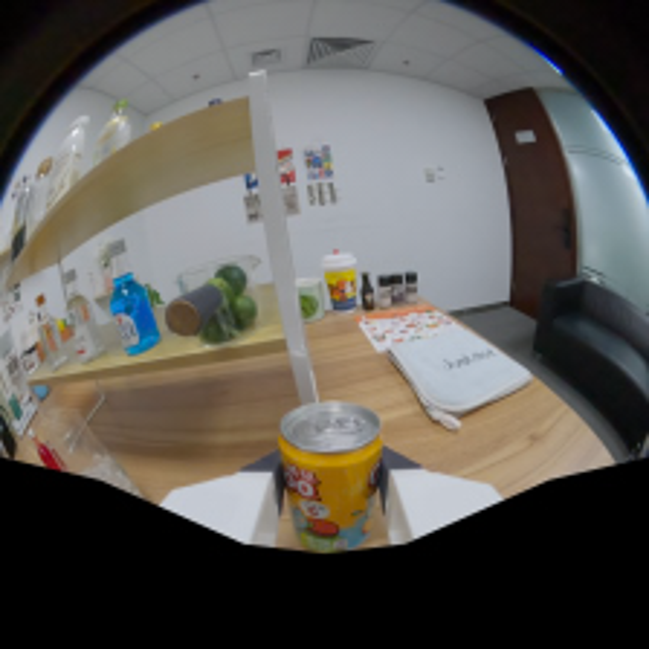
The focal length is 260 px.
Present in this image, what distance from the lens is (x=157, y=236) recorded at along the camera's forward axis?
1670 mm

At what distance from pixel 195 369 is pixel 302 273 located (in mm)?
1592

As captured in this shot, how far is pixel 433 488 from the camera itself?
7.5 centimetres

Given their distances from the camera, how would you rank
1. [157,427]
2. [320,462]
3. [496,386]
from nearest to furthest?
[320,462] < [496,386] < [157,427]

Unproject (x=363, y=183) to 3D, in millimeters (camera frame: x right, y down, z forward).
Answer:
(309, -1133, 1771)

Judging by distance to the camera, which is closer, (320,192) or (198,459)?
(198,459)

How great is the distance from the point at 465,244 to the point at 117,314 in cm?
254.3

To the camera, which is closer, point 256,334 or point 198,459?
point 256,334

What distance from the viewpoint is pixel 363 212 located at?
6.095 feet

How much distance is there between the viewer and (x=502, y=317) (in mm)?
2160

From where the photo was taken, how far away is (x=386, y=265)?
6.685ft

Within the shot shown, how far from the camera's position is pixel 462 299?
89.05 inches

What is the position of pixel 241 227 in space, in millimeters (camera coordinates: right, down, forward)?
(-637, -763, 1776)

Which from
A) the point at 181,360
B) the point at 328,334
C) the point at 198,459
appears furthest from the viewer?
the point at 328,334

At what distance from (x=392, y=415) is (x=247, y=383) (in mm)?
240

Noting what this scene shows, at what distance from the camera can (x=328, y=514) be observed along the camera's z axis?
0.314 ft

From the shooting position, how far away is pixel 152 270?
5.786 ft

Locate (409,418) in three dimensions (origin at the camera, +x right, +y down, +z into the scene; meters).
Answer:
(0.105, 0.114, 0.285)

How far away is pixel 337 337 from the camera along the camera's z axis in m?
0.527

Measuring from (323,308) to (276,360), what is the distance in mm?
210

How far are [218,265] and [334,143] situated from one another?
2.036 metres

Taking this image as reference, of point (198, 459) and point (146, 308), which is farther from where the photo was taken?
point (198, 459)

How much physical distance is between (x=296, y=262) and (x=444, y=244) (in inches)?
52.40
